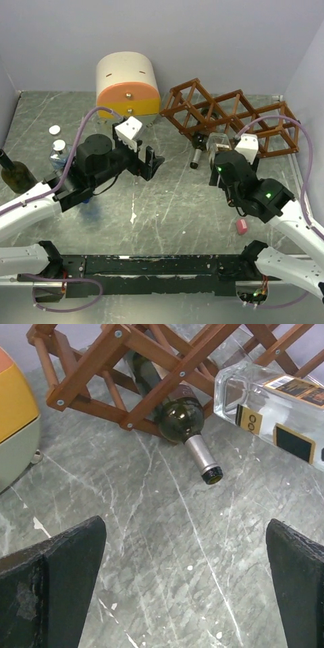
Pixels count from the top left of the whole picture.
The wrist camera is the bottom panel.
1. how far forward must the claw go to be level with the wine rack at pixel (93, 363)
21.6 cm
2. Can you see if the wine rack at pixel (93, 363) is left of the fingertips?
yes
